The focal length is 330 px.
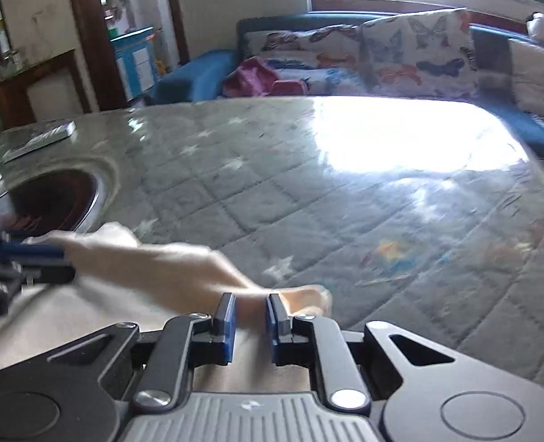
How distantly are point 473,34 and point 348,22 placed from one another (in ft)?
2.338

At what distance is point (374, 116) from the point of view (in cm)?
41.5

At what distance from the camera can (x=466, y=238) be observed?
0.226 metres

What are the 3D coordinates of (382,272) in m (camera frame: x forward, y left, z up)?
(0.211, -0.074, -0.034)

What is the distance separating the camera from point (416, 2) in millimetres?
1858

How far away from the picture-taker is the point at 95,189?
34.7cm

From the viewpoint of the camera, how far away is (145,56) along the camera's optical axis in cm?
306.6

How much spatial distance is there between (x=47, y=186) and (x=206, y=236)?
282 millimetres

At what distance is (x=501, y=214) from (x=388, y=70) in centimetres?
151.0

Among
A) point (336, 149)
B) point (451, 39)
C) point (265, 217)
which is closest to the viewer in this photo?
point (265, 217)

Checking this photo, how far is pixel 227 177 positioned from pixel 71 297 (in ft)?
0.614

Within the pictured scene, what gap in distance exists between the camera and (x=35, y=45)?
191.9cm

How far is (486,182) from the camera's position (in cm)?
27.9

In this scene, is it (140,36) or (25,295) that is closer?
(25,295)

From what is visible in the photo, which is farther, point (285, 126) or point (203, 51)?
point (203, 51)

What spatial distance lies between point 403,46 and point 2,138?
1.715m

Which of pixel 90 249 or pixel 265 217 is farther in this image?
pixel 265 217

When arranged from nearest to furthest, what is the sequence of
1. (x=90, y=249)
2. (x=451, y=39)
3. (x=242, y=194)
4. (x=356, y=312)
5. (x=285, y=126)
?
(x=356, y=312)
(x=90, y=249)
(x=242, y=194)
(x=285, y=126)
(x=451, y=39)

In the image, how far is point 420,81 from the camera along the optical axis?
1448mm

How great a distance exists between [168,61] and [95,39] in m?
1.973

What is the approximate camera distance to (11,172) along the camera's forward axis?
438 mm

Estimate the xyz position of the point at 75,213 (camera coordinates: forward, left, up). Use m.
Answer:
(0.312, 0.209, 0.008)

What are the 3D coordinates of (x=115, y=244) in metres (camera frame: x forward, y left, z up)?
(0.213, 0.108, -0.016)
